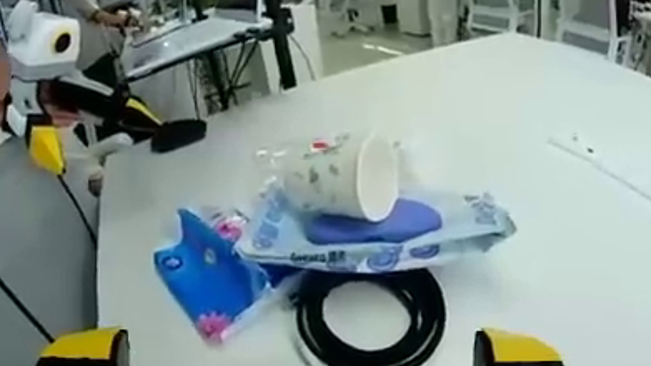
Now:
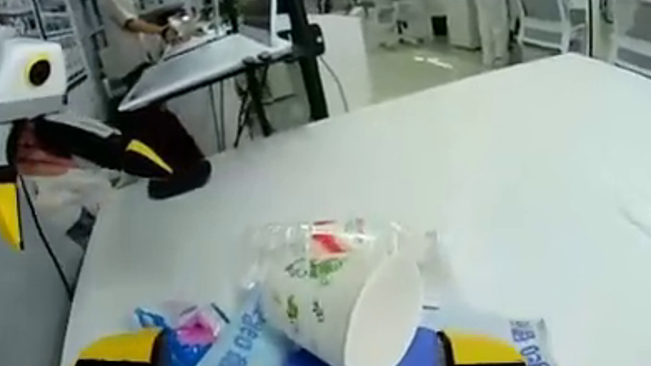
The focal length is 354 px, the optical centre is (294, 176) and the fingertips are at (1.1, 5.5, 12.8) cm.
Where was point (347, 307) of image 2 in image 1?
[353, 161]
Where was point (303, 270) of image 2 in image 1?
[315, 154]
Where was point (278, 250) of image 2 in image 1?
[288, 158]
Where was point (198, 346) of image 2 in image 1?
[230, 237]
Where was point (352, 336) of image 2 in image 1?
[360, 181]
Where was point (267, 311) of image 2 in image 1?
[288, 191]
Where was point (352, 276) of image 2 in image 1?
[352, 146]
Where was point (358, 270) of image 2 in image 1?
[355, 141]
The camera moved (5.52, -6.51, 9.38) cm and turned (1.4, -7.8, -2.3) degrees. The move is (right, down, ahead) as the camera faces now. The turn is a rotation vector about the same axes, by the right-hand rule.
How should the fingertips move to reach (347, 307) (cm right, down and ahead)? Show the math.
Match in image 1: (353, 161)
Lens distortion: small
With the camera's turn undone = (353, 161) rotated by (-1.4, 7.8, 2.3) degrees = (404, 173)
Shift in y = 173 - 307 = -134 px
Pixels from centre = 173 - 176 = -3 px
Depth = (focal length * move down - pixels from centre * move ahead) / shift = (354 * (-6.51) - (-3) * 9.38) / (-134) = (-2304.54 - (-28.14)) / (-134) = -2276.4 / (-134) = 17.0 cm
Right of the camera ~ 2.7 cm
Down from the camera ~ 6.6 cm
Offset = (right, down, depth) - fingertips = (2.7, 6.6, 17.0) - (1.1, 5.5, 12.8) = (1.6, 1.1, 4.2) cm
Would closing now pinch that exact spot? no
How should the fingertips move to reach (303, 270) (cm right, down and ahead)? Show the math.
Match in image 1: (315, 154)
Lens distortion: small
With the camera's turn undone = (315, 154) rotated by (-1.4, 7.8, 2.3) degrees = (365, 164)
Shift in y = 164 - 270 = -106 px
Pixels from centre = 164 - 176 = -12 px
Depth = (focal length * move down - pixels from centre * move ahead) / shift = (354 * (-6.51) - (-12) * 9.38) / (-106) = (-2304.54 - (-112.56)) / (-106) = -2191.98 / (-106) = 20.7 cm
Right of the camera ~ 0.6 cm
Down from the camera ~ 5.7 cm
Offset = (right, down, depth) - fingertips = (0.6, 5.7, 20.7) - (1.1, 5.5, 12.8) = (-0.5, 0.2, 7.9) cm
Would closing now pinch that exact spot? no
